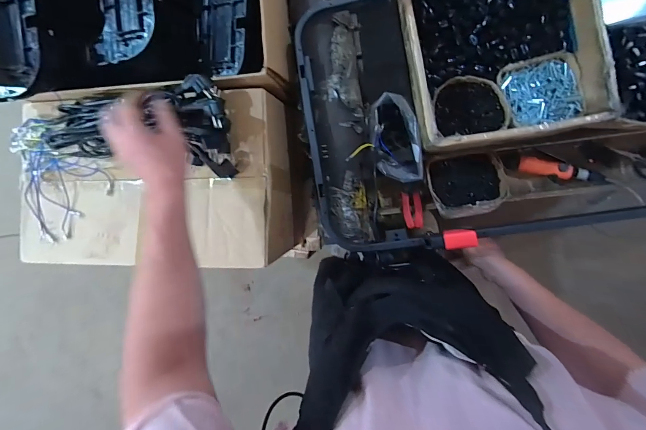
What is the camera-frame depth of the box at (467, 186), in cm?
77.6
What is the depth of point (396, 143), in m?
0.74
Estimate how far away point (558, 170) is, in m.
0.78
